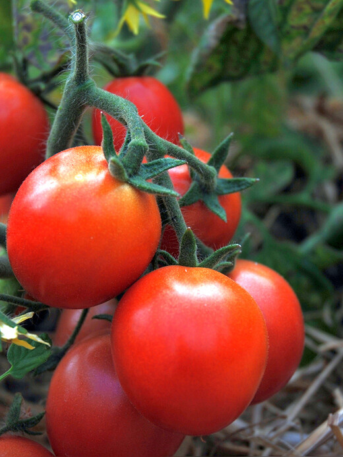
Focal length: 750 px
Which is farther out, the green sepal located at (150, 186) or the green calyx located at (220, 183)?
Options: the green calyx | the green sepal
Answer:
the green calyx
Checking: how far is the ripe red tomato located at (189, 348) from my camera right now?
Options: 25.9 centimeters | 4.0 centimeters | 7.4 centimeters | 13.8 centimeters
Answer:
25.9 centimeters
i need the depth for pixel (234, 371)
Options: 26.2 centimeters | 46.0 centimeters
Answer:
26.2 centimeters
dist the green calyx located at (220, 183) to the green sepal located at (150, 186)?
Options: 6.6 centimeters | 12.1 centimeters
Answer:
6.6 centimeters
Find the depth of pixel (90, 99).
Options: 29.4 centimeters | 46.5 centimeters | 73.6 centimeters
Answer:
29.4 centimeters
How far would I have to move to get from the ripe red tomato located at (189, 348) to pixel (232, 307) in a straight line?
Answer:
2.2 centimeters
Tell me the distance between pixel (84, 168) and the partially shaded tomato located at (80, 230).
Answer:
2.4 centimeters
